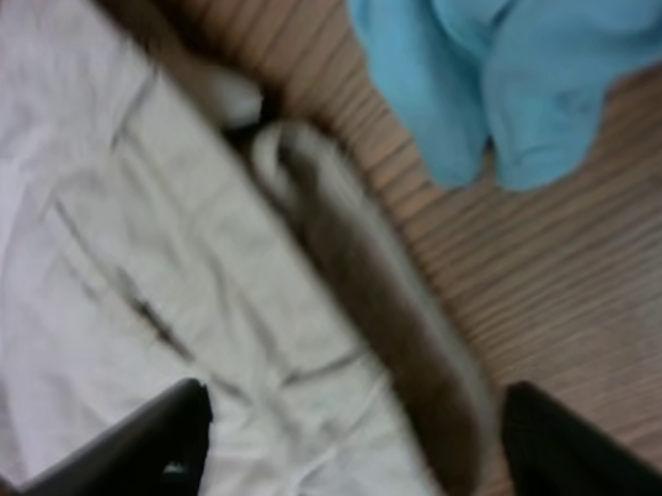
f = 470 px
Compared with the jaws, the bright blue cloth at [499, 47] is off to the right.
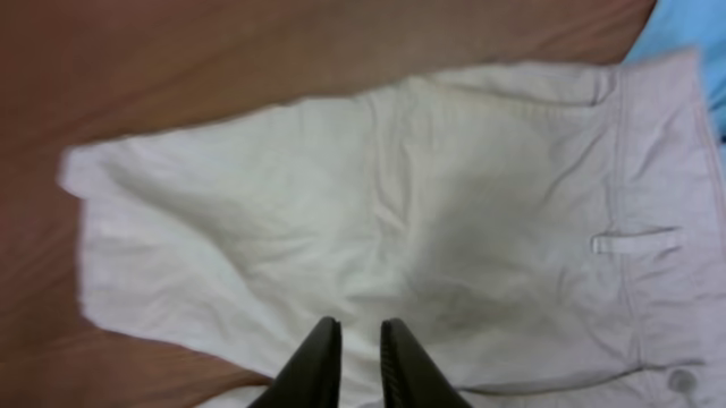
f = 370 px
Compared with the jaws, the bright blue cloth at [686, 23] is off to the right.
